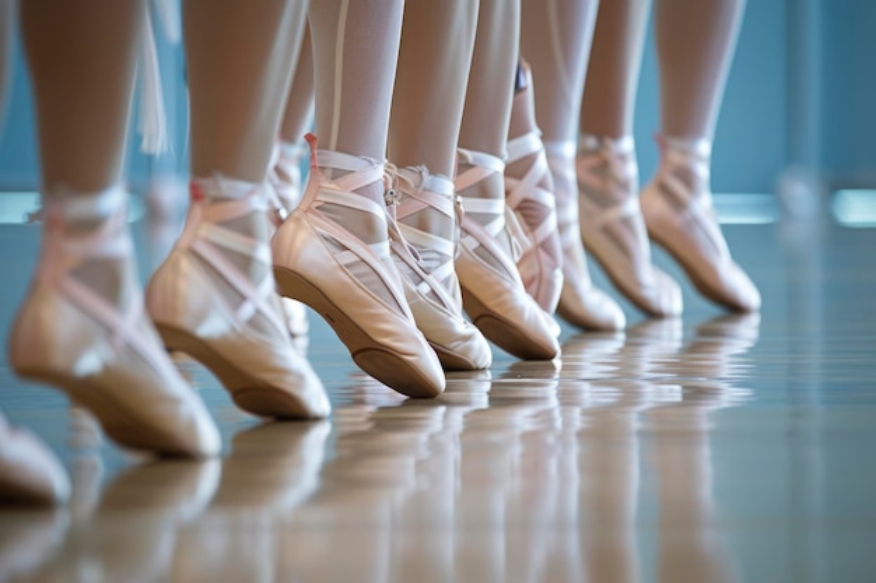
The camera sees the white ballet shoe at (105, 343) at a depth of 194.4 cm.
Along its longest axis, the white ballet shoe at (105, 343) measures 24.0 cm.
